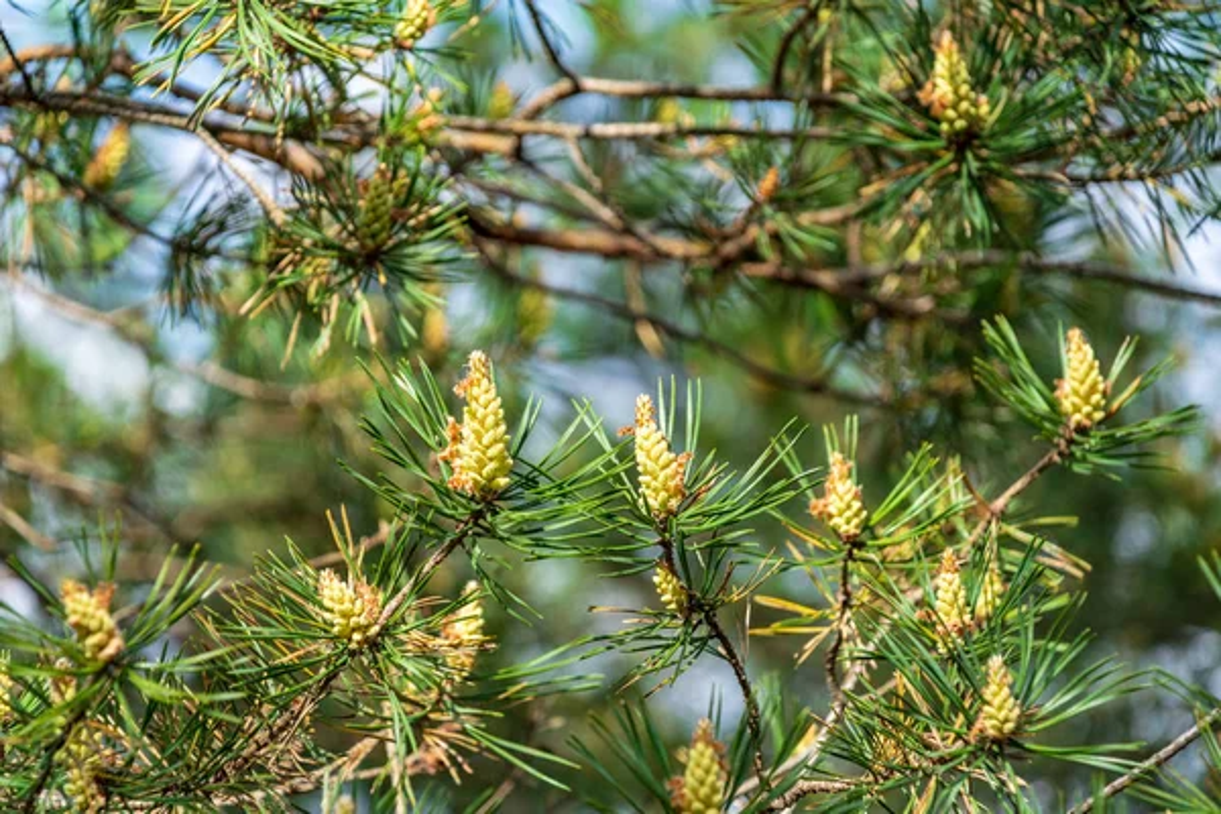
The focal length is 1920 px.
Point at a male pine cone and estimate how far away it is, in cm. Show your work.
Pixel: (479, 434)
Endpoints: (479, 351), (479, 497)
Size in the image = 497 - 351 = 146 px
Actual size ≈ 3.3 cm
Depth = focal length · actual size / size in the image = 1920 · 3.3 / 146 = 43.4 cm
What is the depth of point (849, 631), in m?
0.467
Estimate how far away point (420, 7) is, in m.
0.500
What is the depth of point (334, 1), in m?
0.478
